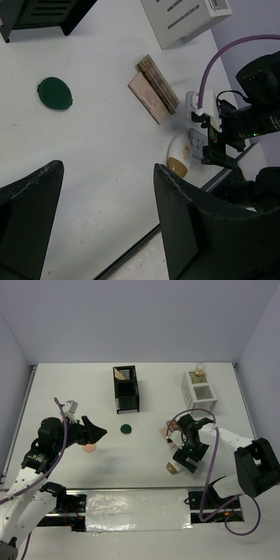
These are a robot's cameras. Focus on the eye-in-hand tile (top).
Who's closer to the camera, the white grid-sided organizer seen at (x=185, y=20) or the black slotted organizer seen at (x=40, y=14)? The nearer one is the black slotted organizer.
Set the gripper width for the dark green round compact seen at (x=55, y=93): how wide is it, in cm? 5.4 centimetres
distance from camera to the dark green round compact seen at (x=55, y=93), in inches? I'd estimate 13.4 inches.
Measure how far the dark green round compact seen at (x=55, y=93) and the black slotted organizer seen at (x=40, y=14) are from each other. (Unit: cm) About 10.5 centimetres apart.
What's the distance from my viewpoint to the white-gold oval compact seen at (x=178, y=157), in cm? The depth is 45.6 centimetres.
